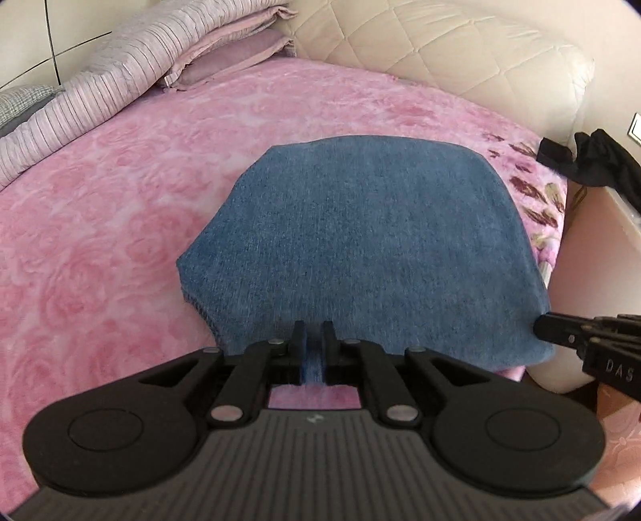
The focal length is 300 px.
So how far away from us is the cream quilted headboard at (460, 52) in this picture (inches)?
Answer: Looks like 20.8 inches.
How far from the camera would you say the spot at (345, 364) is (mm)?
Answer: 98 millimetres or so.
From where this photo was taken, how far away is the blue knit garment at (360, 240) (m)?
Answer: 0.197 metres, roughly.
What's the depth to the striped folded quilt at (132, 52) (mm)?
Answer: Depth: 480 millimetres.
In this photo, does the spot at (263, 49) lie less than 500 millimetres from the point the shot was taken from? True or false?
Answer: False
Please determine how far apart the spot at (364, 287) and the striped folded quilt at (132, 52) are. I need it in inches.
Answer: ~29.2 inches
